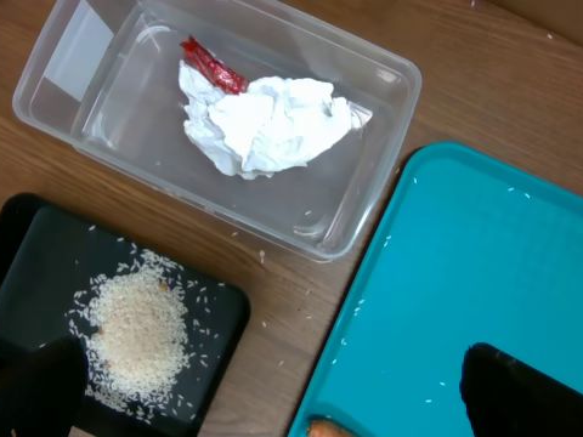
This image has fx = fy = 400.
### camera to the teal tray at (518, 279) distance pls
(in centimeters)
around 43.1 cm

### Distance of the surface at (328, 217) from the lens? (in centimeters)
around 42.7 cm

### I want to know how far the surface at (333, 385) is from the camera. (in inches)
around 16.3 in

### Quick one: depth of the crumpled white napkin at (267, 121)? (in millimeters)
around 390 mm

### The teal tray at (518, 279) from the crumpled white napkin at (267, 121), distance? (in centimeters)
around 31.5 cm

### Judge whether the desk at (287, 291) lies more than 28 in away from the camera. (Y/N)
N

